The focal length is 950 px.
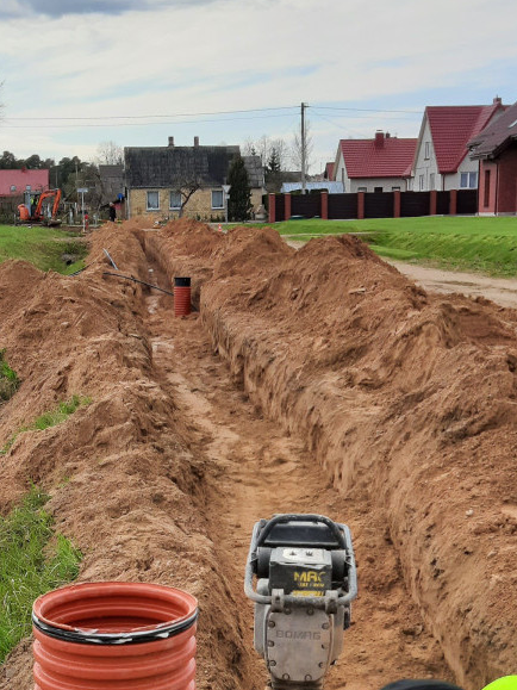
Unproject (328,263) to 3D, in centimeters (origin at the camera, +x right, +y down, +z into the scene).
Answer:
(108, -122, 1516)

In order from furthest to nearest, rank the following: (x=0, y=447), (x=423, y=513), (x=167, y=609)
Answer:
(x=0, y=447), (x=423, y=513), (x=167, y=609)

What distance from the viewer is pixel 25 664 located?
4.74m

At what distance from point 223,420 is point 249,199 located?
4931 cm

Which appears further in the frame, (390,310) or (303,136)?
(303,136)

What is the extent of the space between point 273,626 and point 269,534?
450 millimetres

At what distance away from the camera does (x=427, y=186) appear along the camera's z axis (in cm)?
6385

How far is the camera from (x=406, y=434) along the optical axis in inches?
309

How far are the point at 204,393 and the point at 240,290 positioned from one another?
4.23 m

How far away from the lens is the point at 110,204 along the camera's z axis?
2573 inches

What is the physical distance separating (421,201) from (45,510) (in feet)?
154

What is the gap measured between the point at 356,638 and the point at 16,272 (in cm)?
1533

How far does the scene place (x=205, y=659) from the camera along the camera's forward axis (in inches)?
188

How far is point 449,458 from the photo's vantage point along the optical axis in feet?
22.7

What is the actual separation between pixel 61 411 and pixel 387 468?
11.5 feet

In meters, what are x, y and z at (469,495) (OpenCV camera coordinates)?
(1.40, 0.99, 6.25)

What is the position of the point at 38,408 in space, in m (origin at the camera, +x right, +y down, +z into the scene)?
(-2.47, 0.71, 10.65)

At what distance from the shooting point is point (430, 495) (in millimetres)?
6605

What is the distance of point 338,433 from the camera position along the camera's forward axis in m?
9.00

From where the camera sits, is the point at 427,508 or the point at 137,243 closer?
the point at 427,508

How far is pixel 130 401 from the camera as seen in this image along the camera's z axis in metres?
9.02

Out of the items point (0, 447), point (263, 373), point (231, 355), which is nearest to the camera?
point (0, 447)

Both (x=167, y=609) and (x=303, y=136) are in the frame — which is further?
(x=303, y=136)
